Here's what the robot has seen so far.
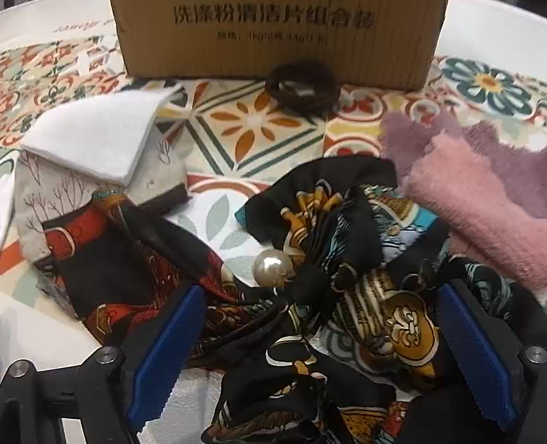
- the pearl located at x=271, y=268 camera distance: 5 in
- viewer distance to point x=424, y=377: 4 in
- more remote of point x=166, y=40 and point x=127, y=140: Point x=166, y=40
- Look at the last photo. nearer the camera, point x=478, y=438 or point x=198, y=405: Point x=478, y=438
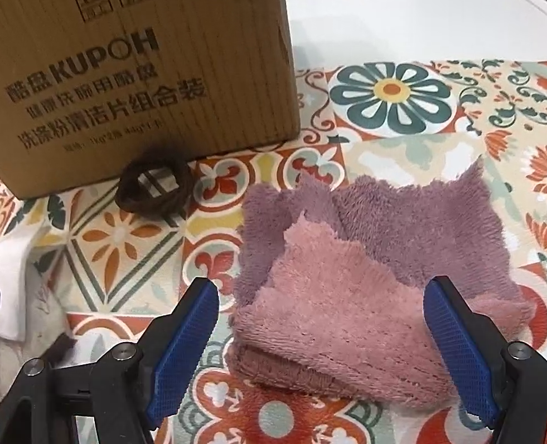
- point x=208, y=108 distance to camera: 7 in
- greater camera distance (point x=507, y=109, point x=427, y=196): Point x=507, y=109
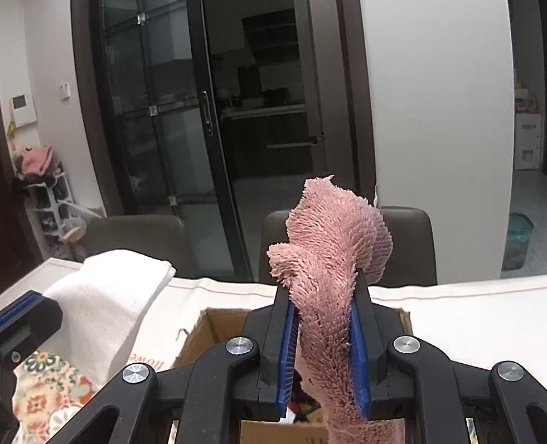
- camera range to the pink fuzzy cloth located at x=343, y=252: 4 in
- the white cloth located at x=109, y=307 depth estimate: 6 in
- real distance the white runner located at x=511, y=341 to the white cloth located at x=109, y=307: 21 in
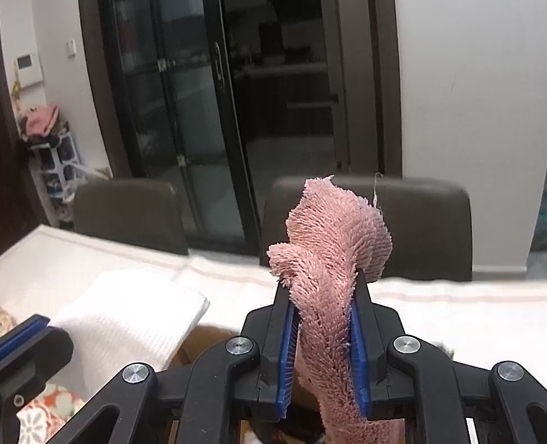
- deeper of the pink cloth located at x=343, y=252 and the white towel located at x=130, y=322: The white towel
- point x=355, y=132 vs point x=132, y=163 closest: Point x=355, y=132
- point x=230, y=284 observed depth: 22 in
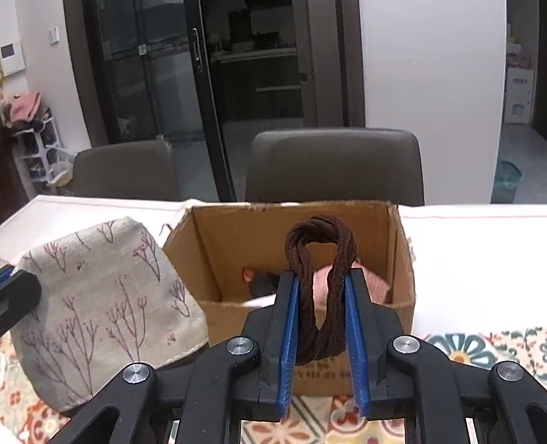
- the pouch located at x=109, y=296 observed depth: 6 in
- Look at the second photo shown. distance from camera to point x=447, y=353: 3 in
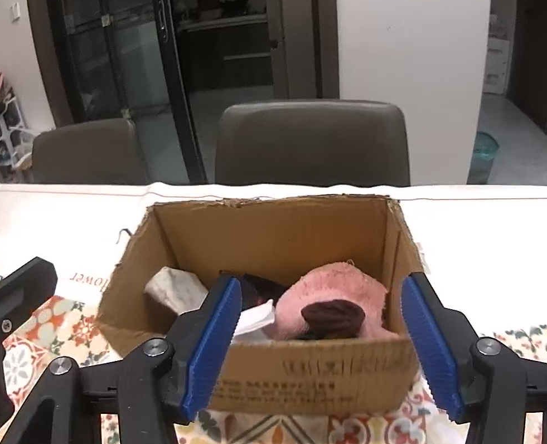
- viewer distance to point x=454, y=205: 20 in
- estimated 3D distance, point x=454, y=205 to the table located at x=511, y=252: 5 in
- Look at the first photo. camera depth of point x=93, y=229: 6 in
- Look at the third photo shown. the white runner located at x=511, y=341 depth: 16 in
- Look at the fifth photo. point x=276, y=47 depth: 126 in
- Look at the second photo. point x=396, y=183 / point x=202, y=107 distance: 5 in
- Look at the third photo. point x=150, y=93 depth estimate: 65 in
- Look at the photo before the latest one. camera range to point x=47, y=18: 57 in
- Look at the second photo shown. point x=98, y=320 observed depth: 6 in
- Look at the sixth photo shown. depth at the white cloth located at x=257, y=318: 12 in
